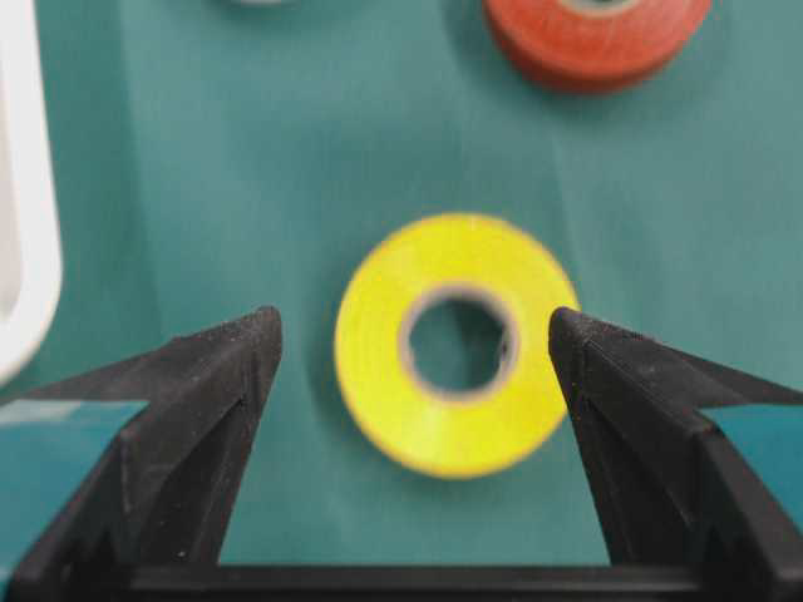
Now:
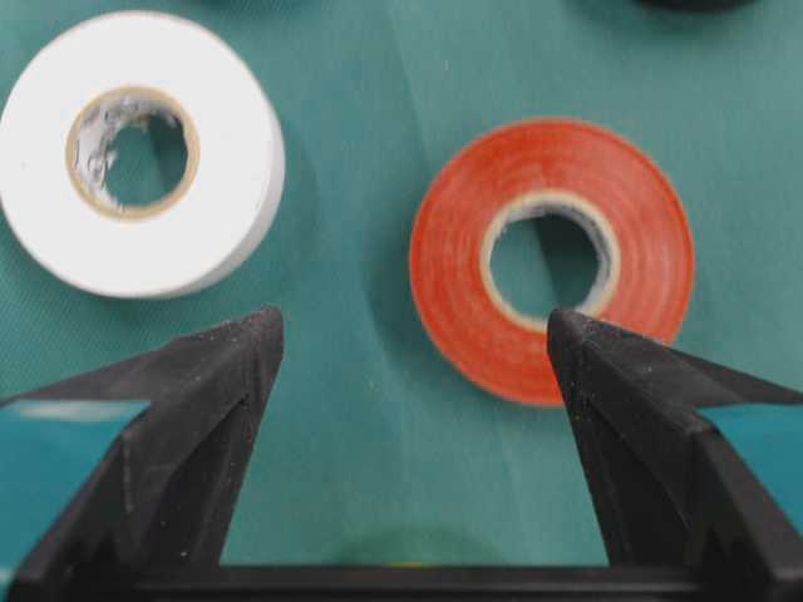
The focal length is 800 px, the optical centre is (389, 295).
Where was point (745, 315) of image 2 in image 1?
[756, 36]
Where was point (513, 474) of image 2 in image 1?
[554, 159]
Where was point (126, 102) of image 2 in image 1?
out of view
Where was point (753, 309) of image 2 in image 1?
[762, 31]
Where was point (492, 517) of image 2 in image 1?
[534, 194]
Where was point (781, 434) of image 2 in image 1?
on the gripper
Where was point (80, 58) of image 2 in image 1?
out of view
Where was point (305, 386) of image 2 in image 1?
[380, 82]
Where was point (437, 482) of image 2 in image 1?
[488, 163]
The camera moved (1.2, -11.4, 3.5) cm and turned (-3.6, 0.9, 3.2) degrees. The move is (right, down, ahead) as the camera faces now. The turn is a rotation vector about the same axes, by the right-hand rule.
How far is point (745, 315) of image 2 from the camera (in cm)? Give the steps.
Match in image 1: (756, 36)
Lens distortion: small
Corrected for the turn = (756, 36) rotated by (3.6, -0.9, -3.2) degrees = (733, -39)
Parallax in y = -39 - 315 = -354 px
Pixels from centre = -39 - 295 = -334 px
Depth = (focal length * move down - pixels from centre * move ahead) / parallax = (800 * (-11.4) - (-334) * 3.5) / (-354) = (-9120 - (-1169)) / (-354) = -7951 / (-354) = 22.5 cm
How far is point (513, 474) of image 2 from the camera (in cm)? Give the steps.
Match in image 1: (554, 159)
Lens distortion: small
Corrected for the turn = (554, 159) rotated by (3.6, -0.9, -3.2) degrees = (534, 98)
Parallax in y = 98 - 474 = -376 px
Pixels from centre = 98 - 295 = -197 px
Depth = (focal length * move down - pixels from centre * move ahead) / parallax = (800 * (-11.4) - (-197) * 3.5) / (-376) = (-9120 - (-689.5)) / (-376) = -8430.5 / (-376) = 22.4 cm
